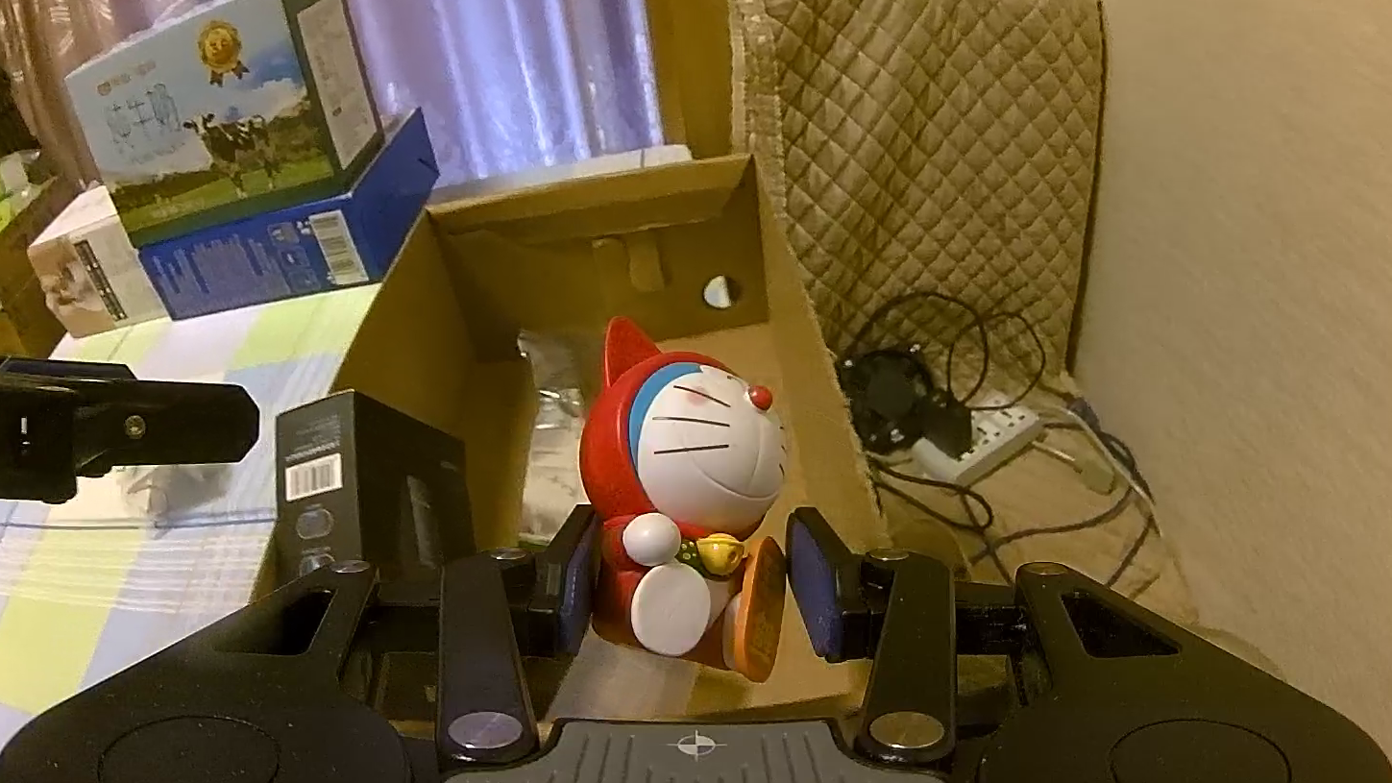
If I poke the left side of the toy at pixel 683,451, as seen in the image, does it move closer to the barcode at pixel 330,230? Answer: no
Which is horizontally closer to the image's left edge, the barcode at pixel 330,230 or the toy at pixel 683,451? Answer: the barcode
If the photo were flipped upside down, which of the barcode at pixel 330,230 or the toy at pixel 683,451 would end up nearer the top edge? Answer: the toy
